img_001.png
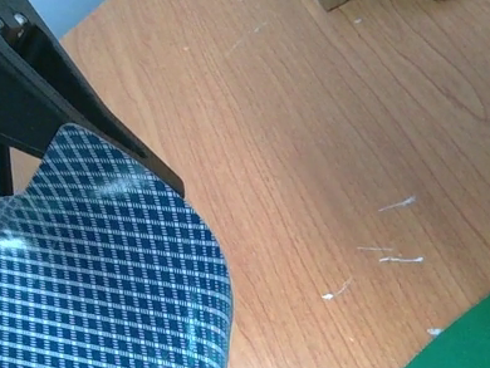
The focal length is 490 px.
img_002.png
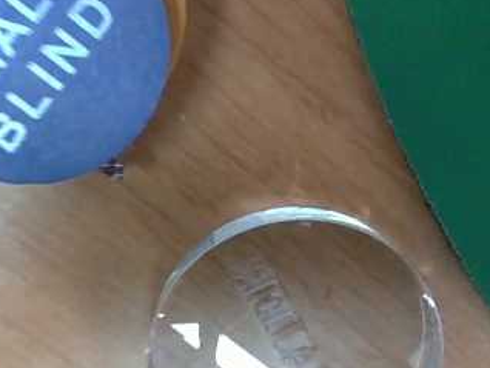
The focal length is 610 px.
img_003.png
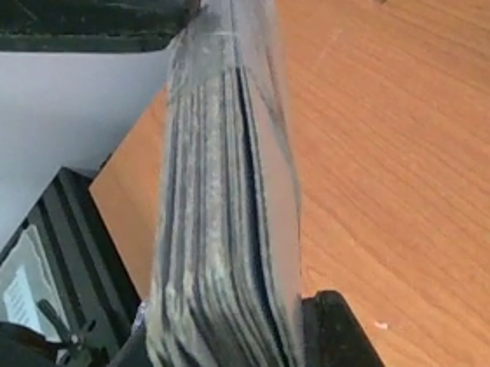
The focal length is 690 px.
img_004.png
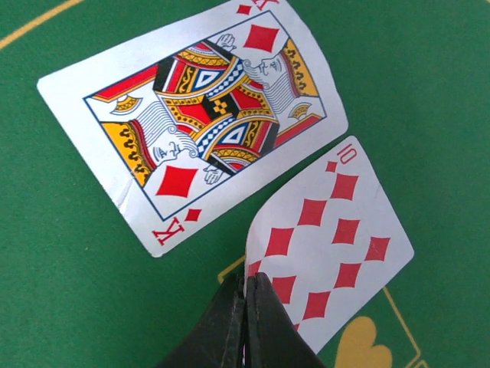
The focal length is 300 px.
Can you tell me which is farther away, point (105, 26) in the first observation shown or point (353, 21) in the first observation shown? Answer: point (105, 26) in the first observation shown
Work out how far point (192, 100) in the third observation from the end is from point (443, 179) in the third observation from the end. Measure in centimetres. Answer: around 5.3 cm
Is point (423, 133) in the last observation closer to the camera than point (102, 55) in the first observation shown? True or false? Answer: true
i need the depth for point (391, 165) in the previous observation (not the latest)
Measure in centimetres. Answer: around 41.7 cm
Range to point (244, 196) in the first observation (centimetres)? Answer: around 30.5 cm
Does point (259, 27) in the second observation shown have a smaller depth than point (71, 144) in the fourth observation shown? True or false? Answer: false
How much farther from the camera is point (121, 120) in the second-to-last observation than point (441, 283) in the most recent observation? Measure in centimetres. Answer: 58.7 cm
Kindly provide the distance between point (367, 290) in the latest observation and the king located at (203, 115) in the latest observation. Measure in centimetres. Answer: around 9.4 cm
